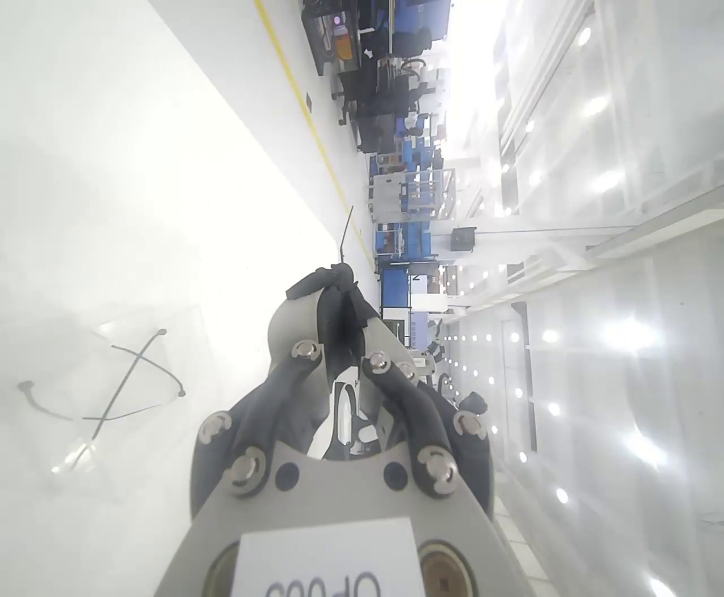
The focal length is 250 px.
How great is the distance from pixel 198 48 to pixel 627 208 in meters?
5.53

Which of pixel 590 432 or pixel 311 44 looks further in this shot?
pixel 590 432

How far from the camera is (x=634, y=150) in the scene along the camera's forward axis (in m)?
3.55

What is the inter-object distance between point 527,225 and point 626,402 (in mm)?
3182

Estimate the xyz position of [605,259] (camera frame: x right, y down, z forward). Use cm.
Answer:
(435.3, -63.4, 427.2)

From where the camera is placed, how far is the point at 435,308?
249.30 inches

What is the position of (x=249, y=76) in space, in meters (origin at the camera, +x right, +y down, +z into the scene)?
(-0.578, -1.283, 1.471)

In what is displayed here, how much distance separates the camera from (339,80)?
3243mm

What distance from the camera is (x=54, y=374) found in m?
0.15

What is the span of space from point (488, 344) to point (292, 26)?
21.522 feet

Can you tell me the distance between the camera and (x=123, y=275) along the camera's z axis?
19.0 cm

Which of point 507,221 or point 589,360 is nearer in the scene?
point 589,360

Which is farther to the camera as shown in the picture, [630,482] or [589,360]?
[589,360]

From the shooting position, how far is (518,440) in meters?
5.20

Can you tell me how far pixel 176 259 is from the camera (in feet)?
0.78

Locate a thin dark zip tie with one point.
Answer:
(344, 237)

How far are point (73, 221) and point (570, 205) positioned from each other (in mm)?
6294

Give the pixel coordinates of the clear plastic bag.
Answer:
(84, 396)

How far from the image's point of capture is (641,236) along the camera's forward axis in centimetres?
373.7
